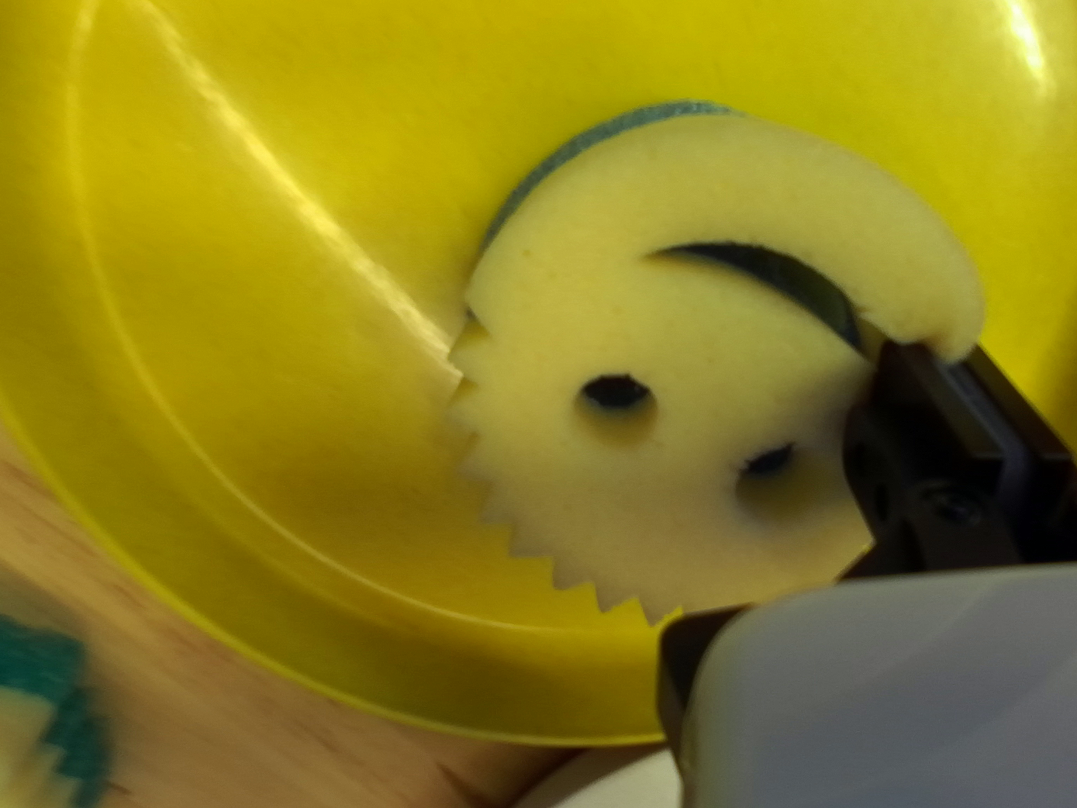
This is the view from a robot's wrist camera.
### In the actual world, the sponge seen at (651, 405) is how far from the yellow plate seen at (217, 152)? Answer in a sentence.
Between the sponge seen at (651, 405) and the yellow plate seen at (217, 152), the distance is 9.8 centimeters.

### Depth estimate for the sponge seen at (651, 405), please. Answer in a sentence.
In camera coordinates, the sponge seen at (651, 405) has a depth of 16.0 centimeters.

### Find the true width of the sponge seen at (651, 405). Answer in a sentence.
Width-wise, the sponge seen at (651, 405) comes in at 7.4 centimeters.

